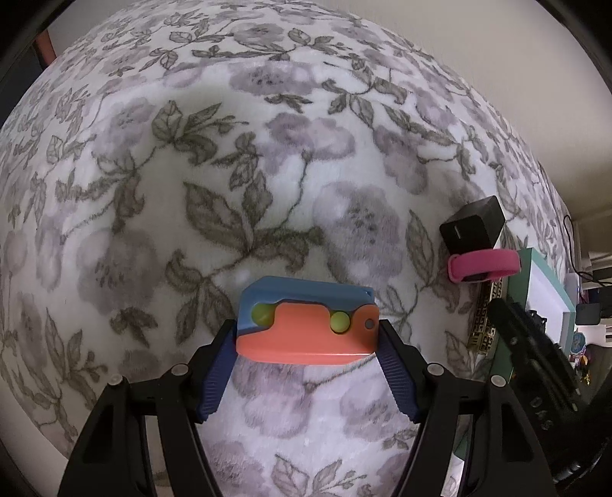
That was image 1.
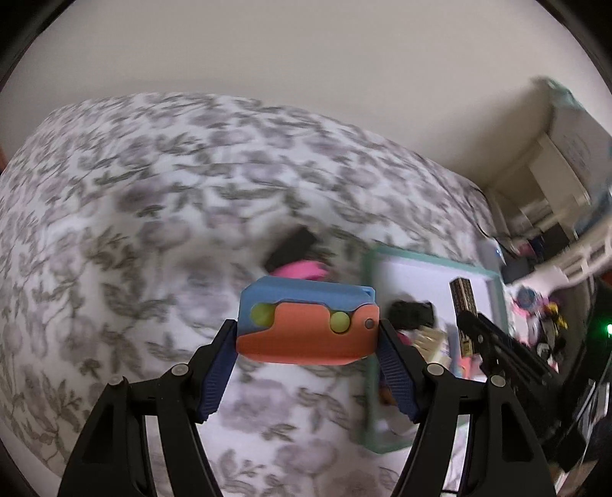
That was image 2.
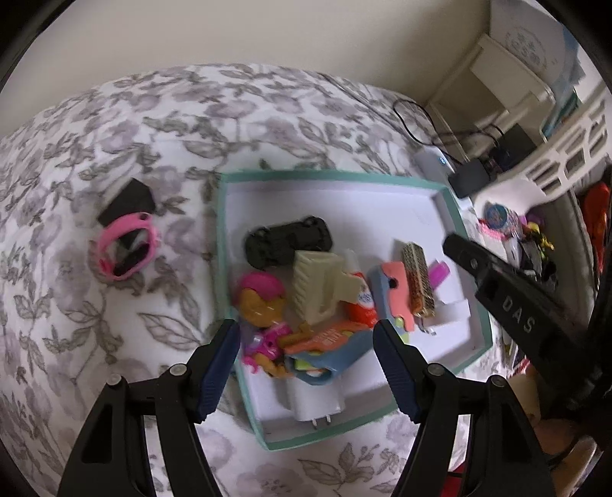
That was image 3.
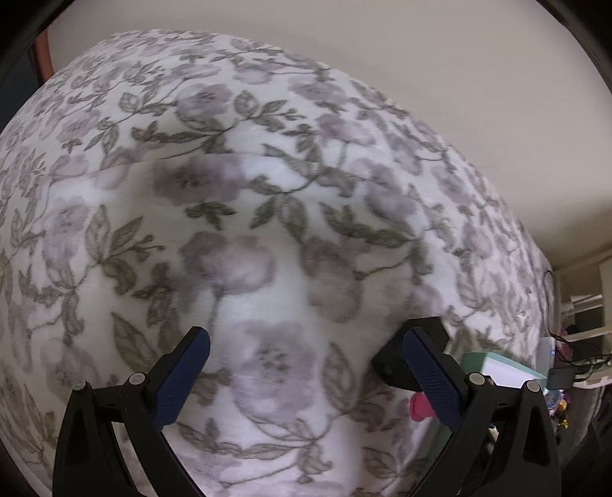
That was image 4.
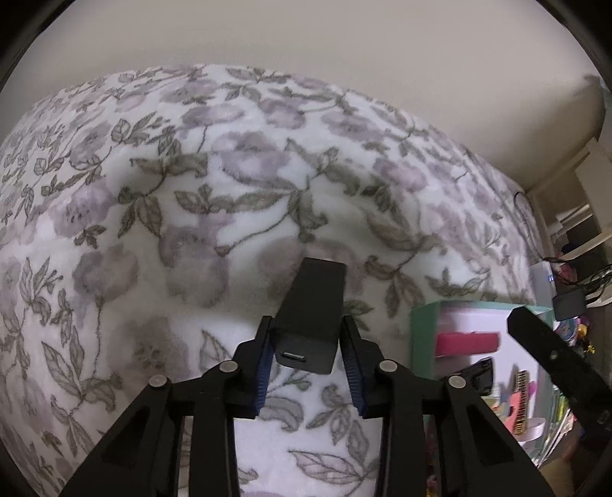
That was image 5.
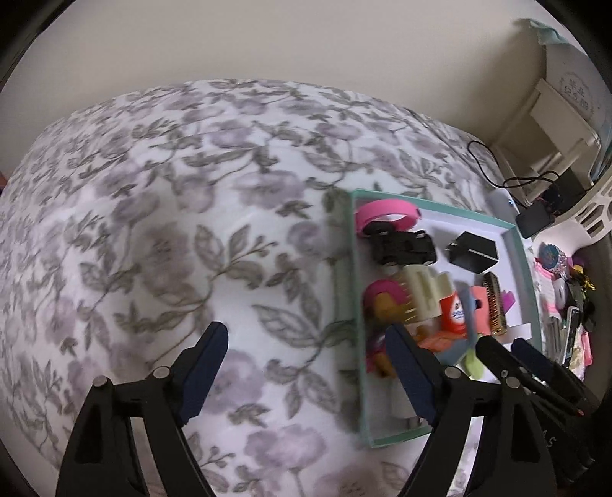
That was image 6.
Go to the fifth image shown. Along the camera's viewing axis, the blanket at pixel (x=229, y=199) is 16.7 cm out.
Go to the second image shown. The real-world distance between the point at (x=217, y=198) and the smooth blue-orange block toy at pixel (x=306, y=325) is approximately 22.4 cm.
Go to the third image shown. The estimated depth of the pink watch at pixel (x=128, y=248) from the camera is 17.3 cm.
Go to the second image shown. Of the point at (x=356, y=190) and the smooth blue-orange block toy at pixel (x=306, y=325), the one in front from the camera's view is the smooth blue-orange block toy at pixel (x=306, y=325).
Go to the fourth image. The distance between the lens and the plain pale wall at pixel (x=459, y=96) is 23.1 cm.
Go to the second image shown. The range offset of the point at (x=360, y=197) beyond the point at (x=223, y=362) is 24.2 cm.
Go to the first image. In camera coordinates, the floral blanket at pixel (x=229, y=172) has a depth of 13.9 cm.
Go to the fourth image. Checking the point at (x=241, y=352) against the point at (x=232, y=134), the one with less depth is the point at (x=241, y=352).
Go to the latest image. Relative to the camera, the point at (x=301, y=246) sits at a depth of 22.4 cm.
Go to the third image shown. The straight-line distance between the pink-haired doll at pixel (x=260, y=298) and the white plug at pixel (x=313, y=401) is 8.9 cm.
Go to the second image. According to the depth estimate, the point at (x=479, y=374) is 23.7 cm from the camera.
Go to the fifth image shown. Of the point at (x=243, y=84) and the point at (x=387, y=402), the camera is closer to the point at (x=387, y=402).
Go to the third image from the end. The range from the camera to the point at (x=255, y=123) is 19.6 cm.
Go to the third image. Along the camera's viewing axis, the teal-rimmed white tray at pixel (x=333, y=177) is 23.0 cm out.
